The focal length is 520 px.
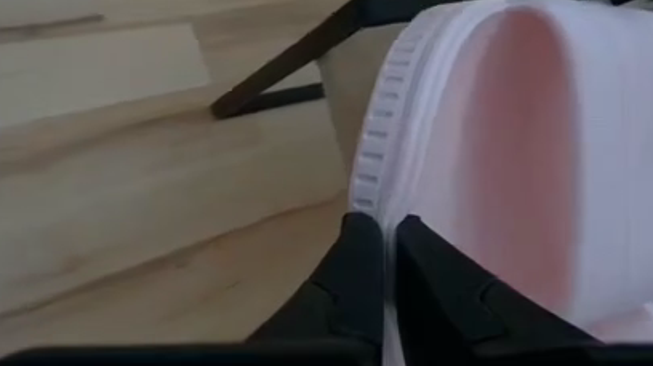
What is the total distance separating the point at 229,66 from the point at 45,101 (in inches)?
4.25

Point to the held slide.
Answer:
[575, 165]

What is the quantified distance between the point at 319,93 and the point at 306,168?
5.4 cm

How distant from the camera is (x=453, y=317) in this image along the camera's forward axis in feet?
0.22

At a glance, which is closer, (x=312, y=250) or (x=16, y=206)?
(x=16, y=206)

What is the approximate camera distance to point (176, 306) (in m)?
0.31

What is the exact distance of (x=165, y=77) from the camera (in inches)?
12.34

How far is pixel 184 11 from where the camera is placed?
12.66 inches

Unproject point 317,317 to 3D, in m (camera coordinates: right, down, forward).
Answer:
(-0.001, 0.016, 0.065)

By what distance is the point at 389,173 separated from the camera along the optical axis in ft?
0.35

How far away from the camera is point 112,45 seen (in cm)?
30.1

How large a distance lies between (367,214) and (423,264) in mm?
26

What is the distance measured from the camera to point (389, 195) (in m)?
0.10

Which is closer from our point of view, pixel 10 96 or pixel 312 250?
pixel 10 96

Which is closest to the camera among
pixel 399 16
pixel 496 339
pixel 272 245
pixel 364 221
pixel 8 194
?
pixel 496 339

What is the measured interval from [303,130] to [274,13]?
8.2 centimetres

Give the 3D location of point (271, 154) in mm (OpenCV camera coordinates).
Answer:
(-36, -19, 342)

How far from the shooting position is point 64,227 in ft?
0.93
